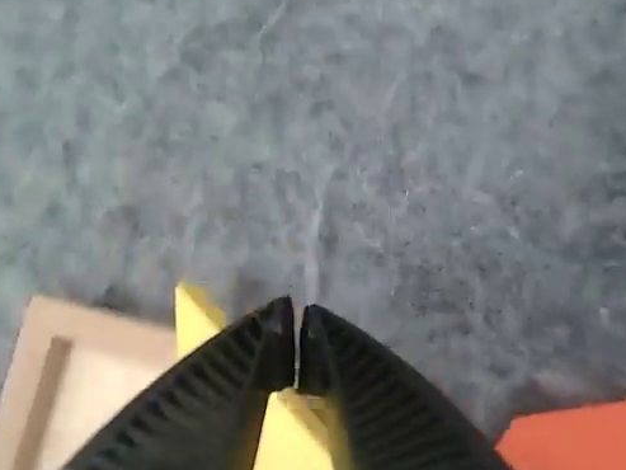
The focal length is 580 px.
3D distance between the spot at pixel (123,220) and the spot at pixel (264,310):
7.7 centimetres.
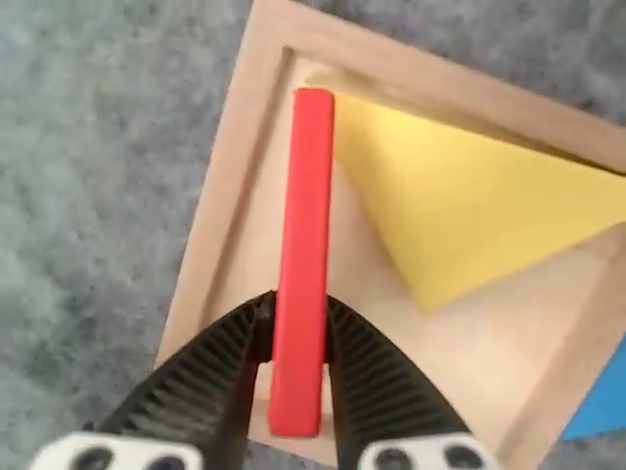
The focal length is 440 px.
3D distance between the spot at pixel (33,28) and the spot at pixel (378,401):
13.0 centimetres.
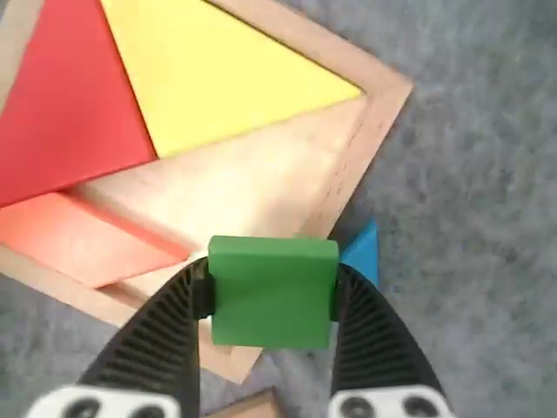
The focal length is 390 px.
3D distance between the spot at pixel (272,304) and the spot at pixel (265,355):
4.4 centimetres.
